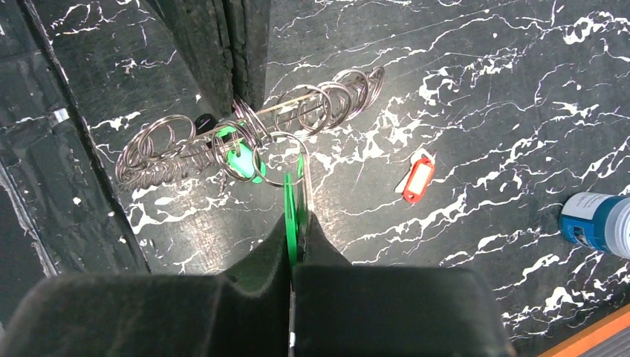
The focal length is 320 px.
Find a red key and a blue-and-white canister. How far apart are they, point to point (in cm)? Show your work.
Red key: pixel (418, 178), depth ≈ 33.6 cm
Blue-and-white canister: pixel (598, 223), depth ≈ 33.6 cm
Gap in the image plane ≈ 19.7 cm
Depth gap = 33.6 − 33.6 = 0.0 cm
Distance = √(gap in the image plane² + depth gap²) = √(19.7² + 0.0²) = 19.7 cm
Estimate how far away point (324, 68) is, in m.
0.311
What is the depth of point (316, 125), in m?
0.312
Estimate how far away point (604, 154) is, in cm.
38.6
